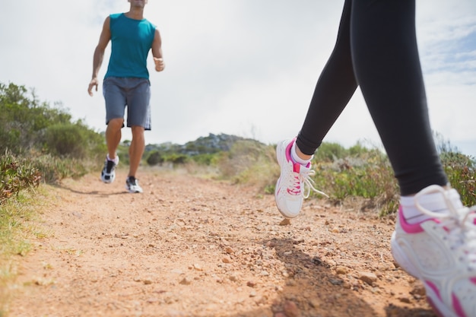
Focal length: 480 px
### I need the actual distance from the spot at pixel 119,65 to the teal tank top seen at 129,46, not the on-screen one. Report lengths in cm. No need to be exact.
Approx. 19cm.

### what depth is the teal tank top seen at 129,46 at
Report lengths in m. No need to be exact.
Approx. 4.14m.

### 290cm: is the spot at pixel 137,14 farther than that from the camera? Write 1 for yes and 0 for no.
1

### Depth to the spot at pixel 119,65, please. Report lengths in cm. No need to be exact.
Approx. 413cm.

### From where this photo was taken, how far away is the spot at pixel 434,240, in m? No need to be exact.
Approx. 1.86m.

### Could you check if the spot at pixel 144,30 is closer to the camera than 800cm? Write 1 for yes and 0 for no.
1

